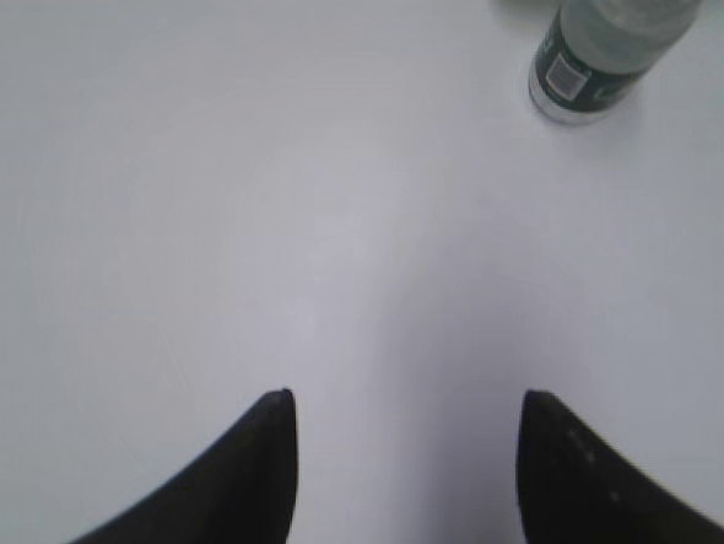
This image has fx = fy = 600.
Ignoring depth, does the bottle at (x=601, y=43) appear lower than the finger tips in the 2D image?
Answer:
no
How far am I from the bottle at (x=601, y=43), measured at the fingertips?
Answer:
23.6 cm
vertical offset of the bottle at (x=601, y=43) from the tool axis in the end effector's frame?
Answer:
up 7.4 cm
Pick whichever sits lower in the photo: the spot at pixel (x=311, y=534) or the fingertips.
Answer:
the spot at pixel (x=311, y=534)
